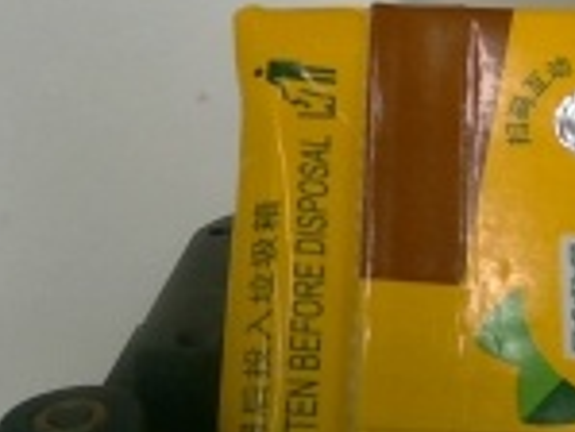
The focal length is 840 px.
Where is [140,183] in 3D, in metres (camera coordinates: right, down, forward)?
(-0.030, -0.007, 0.183)

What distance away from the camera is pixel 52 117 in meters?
0.189

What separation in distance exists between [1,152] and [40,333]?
0.133 ft

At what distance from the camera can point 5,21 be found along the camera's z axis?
19.7cm

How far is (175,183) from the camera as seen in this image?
0.598ft

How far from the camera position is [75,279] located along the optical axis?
179 mm

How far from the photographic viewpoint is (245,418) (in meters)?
0.069

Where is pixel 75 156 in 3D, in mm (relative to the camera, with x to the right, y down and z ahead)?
(-44, -12, 186)

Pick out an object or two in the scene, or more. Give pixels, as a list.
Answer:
- carton (472, 368)

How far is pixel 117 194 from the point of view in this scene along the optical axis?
18.3cm

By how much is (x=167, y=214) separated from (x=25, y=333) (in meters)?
0.037

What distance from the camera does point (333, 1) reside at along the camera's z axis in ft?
0.623

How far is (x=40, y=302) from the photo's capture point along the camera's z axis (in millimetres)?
179
